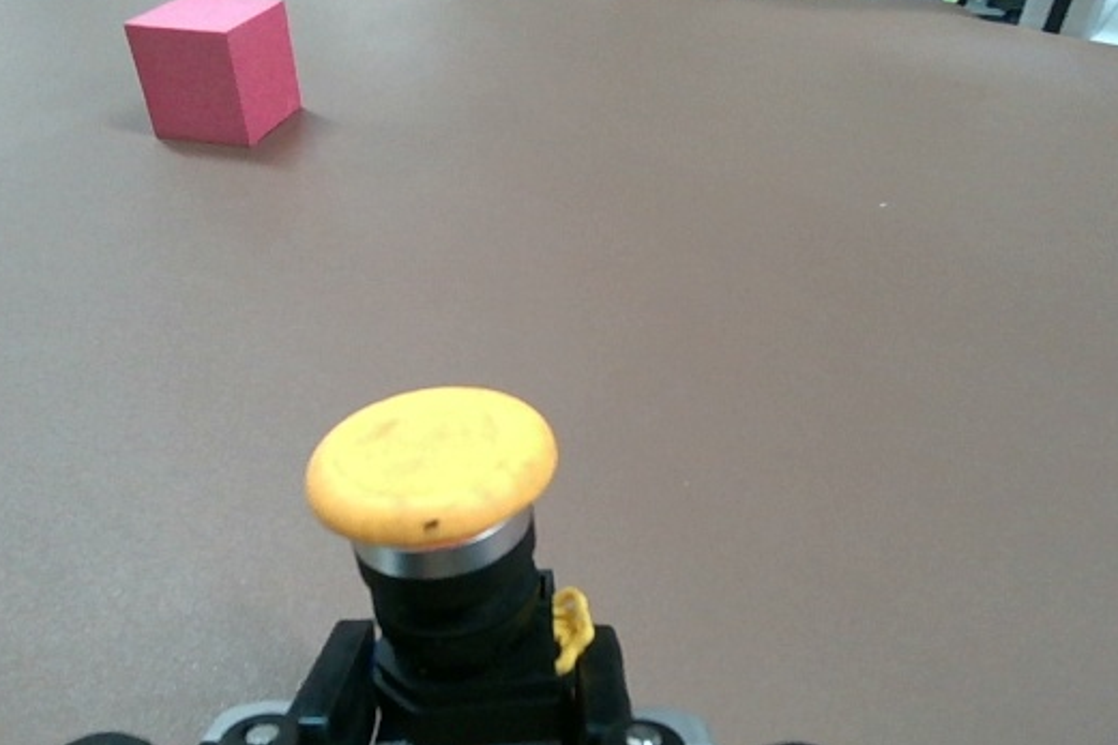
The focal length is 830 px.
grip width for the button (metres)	0.04
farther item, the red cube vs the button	red cube
